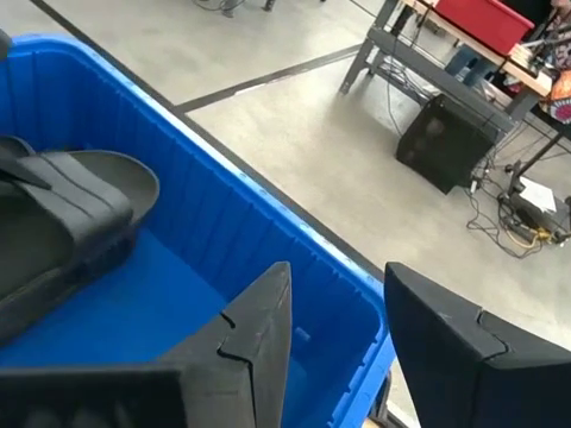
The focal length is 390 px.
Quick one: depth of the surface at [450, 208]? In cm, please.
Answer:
260.1 cm
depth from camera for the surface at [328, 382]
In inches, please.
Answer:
17.4 in
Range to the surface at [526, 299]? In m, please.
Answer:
2.270 m
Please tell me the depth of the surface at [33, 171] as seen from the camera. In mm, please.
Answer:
342 mm
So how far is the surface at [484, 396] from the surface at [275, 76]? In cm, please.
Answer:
303.6 cm
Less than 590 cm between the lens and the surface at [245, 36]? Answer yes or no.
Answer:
Yes
